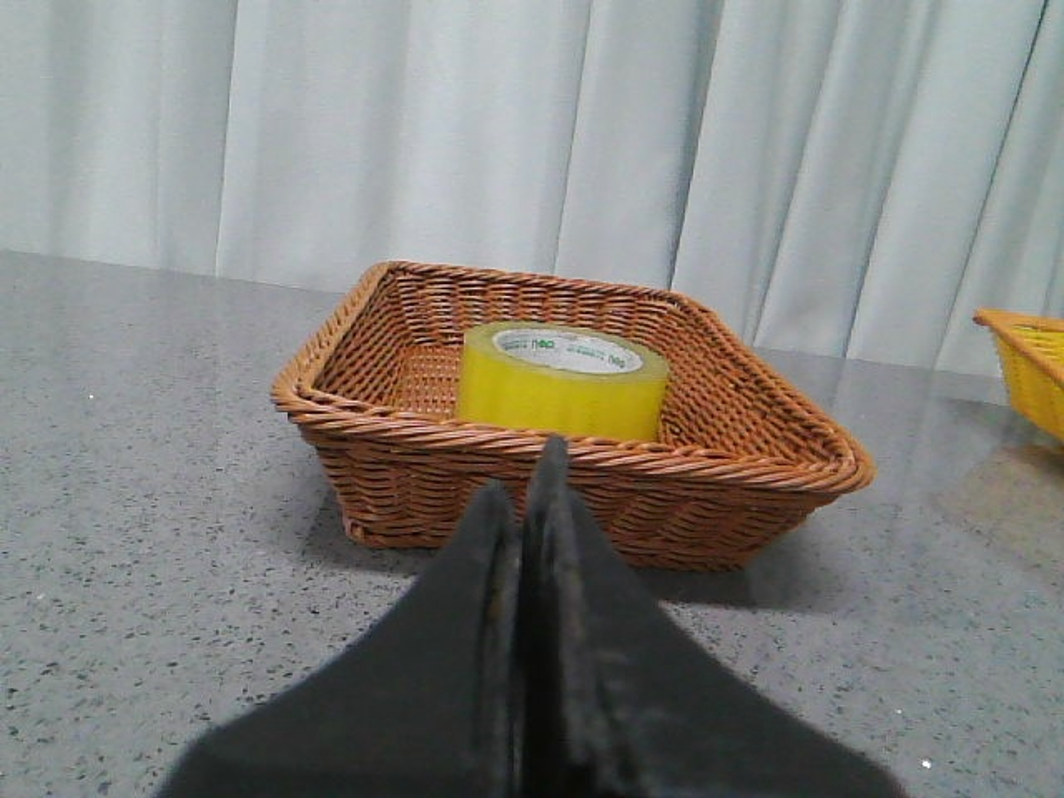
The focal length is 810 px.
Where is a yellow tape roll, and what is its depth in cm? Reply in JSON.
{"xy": [571, 381], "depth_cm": 38.6}
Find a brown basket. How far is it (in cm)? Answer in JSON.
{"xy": [662, 502], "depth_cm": 31.6}
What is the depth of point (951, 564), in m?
0.402
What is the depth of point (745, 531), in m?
0.332
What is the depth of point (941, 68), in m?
0.752
